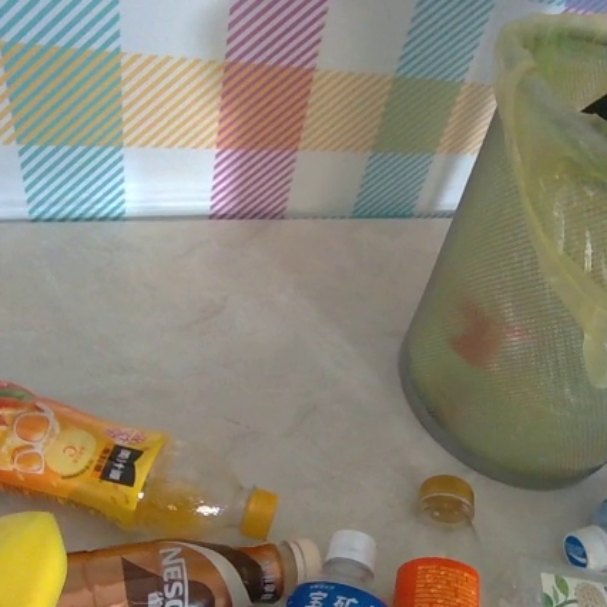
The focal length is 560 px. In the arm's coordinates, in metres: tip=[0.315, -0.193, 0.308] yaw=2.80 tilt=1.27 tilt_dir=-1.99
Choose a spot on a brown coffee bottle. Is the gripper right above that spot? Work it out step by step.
Brown coffee bottle: at (168, 592)
Spot straight below the gripper: below the picture
Gap right in the picture ≈ -0.032 m
Gap up in the picture ≈ 0.075 m
Picture right, in the arm's axes = (cos(yaw), sin(yaw)) = (cos(2.80), sin(2.80)) = (-0.942, 0.335)
Picture up, in the arm's axes = (-sin(yaw), cos(yaw)) = (-0.335, -0.942)
Move = gap right × picture right + gap up × picture up = -0.032 × (-0.942, 0.335) + 0.075 × (-0.335, -0.942) = (0.005, -0.081) m
Goal = tip + move = (0.315, -0.193) + (0.005, -0.081) = (0.320, -0.274) m
Distance to move = √(0.005² + (-0.081)²) = 0.081 m
Lined up (within 0.02 m)? 0.081 ≥ 0.02, so no
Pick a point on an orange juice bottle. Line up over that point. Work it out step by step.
Orange juice bottle: at (61, 453)
Spot straight below the gripper: below the picture
Gap right in the picture ≈ -0.109 m
Gap up in the picture ≈ 0.146 m
Picture right, in the arm's axes = (cos(yaw), sin(yaw)) = (cos(2.80), sin(2.80)) = (-0.942, 0.335)
Picture up, in the arm's axes = (-sin(yaw), cos(yaw)) = (-0.335, -0.942)
Move = gap right × picture right + gap up × picture up = -0.109 × (-0.942, 0.335) + 0.146 × (-0.335, -0.942) = (0.054, -0.174) m
Goal = tip + move = (0.315, -0.193) + (0.054, -0.174) = (0.369, -0.367) m
Distance to move = √(0.054² + (-0.174)²) = 0.182 m
Already lined up (within 0.02 m)? 0.182 ≥ 0.02, so no
